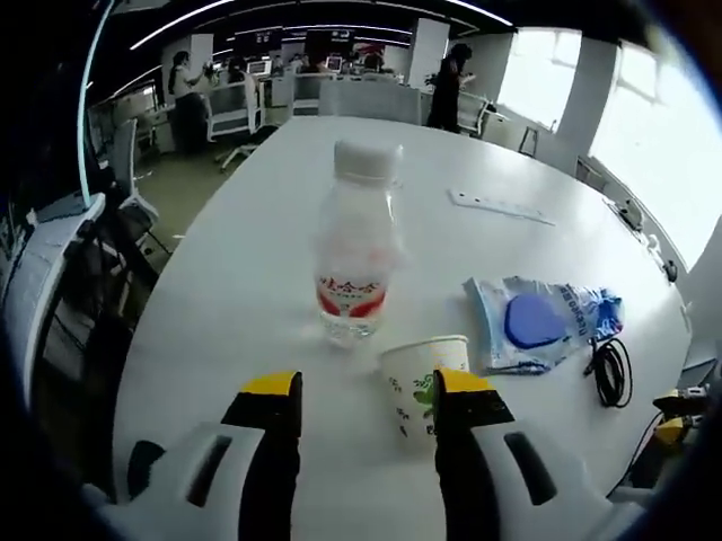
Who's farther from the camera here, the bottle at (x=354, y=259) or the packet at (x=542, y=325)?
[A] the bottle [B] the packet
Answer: [B]
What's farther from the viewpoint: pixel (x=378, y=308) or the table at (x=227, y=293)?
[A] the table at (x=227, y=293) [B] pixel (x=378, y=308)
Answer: [A]
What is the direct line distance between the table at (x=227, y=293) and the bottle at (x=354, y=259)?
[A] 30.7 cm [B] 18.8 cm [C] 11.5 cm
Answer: [B]
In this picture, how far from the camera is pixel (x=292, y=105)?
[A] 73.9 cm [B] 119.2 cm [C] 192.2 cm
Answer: [C]
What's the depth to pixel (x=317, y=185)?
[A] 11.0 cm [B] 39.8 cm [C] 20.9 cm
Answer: [B]
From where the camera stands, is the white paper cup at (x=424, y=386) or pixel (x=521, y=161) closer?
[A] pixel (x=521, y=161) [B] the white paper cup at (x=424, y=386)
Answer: [B]
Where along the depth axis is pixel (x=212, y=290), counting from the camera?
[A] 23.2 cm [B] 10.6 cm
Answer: [A]
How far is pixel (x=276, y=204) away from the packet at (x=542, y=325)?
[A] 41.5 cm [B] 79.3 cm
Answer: [A]
